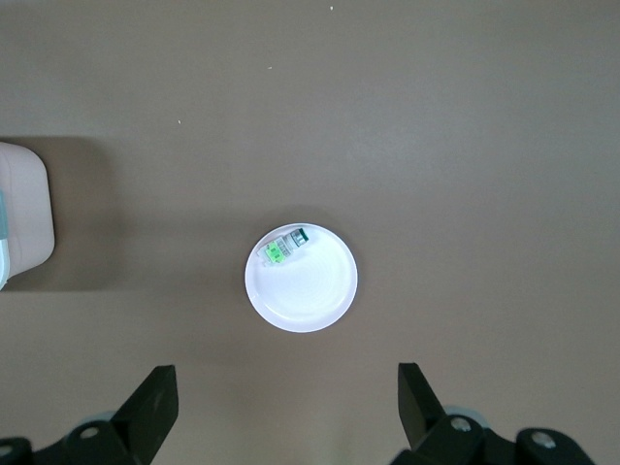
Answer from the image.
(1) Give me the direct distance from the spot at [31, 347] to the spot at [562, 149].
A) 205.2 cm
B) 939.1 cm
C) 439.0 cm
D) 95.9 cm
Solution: D) 95.9 cm
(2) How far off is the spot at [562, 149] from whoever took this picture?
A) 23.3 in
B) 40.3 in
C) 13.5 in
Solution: A) 23.3 in
